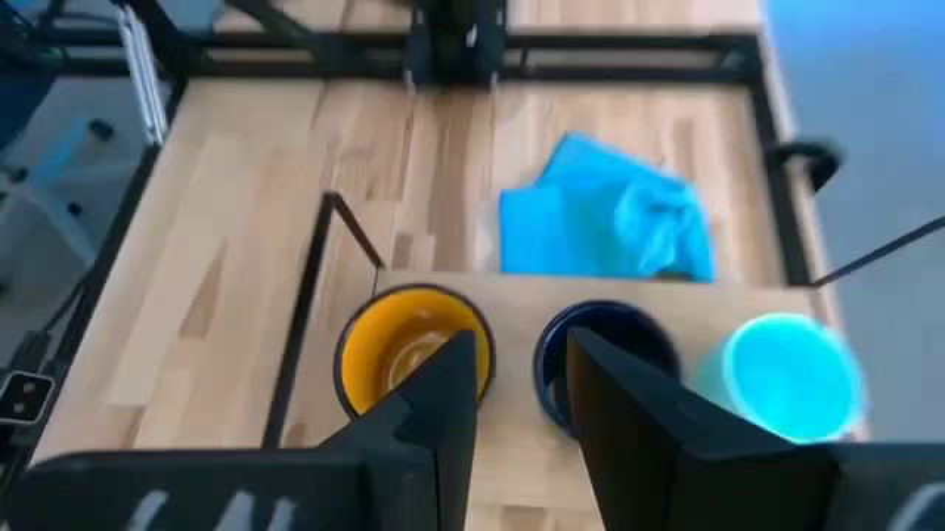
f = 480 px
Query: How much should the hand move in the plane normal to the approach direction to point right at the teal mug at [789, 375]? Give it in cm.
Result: 21.5 to the right and 14.2 down
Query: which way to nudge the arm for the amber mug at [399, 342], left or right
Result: left
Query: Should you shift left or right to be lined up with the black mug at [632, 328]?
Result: right
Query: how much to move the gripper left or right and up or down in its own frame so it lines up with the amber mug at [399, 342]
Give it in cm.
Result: 7.7 to the left and 13.4 down
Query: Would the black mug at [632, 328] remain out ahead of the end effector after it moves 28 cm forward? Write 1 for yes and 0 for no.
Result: 0
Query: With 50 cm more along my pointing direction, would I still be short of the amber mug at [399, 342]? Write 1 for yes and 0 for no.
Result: 0
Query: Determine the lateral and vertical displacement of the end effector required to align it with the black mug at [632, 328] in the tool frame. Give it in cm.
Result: 9.8 to the right and 10.8 down
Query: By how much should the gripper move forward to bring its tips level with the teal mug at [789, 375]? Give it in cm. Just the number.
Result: 20.4
